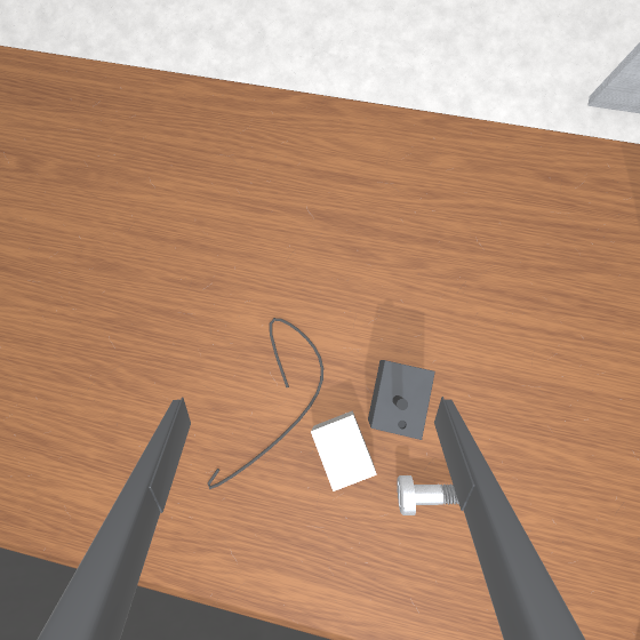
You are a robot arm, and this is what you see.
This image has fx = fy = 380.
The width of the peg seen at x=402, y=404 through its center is 1 centimetre.
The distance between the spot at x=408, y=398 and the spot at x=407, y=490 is 10 centimetres.
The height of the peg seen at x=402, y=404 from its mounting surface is 3 centimetres.
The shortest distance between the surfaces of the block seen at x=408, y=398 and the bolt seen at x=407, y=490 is 4 centimetres.
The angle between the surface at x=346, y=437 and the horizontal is 0°.
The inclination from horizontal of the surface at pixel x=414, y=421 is 0°.
